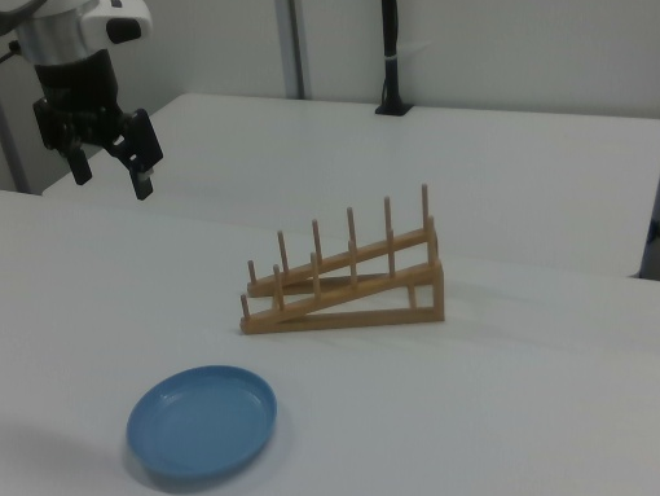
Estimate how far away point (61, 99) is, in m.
0.788
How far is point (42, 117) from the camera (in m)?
0.863
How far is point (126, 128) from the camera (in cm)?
80.2
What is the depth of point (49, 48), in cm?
74.5
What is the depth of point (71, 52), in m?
0.751
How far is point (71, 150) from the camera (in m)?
0.879
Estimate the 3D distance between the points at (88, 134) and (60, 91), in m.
0.060
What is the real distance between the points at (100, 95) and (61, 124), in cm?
11.3
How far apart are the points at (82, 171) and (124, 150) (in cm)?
9.8
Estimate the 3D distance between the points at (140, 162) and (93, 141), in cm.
6.3
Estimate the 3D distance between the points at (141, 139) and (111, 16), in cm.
12.4
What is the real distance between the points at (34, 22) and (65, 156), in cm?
18.6
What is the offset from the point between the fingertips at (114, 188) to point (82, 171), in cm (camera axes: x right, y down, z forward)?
-4.0, -2.1, 1.1
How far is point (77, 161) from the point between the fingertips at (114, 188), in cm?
5.3
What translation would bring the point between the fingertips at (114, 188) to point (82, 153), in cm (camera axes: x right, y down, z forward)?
-3.8, -4.1, 0.4
